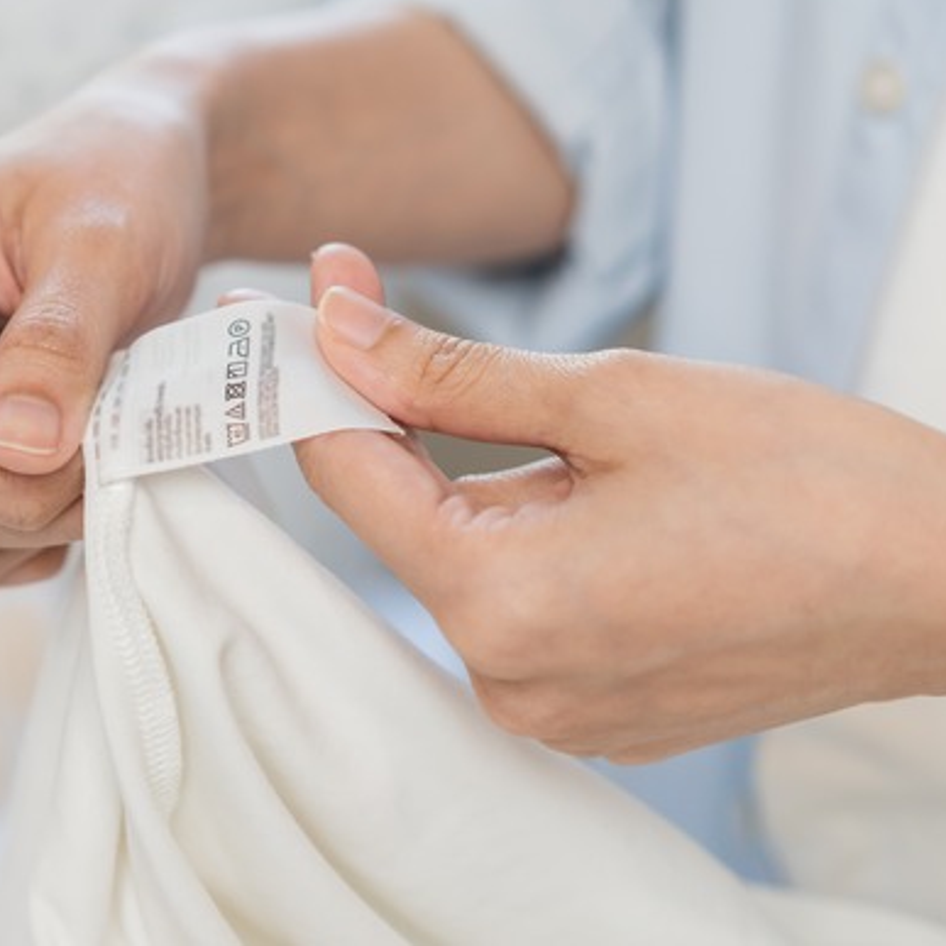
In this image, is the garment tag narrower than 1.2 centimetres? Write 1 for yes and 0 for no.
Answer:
0
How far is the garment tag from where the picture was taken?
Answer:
Estimated at 54.0 centimetres.
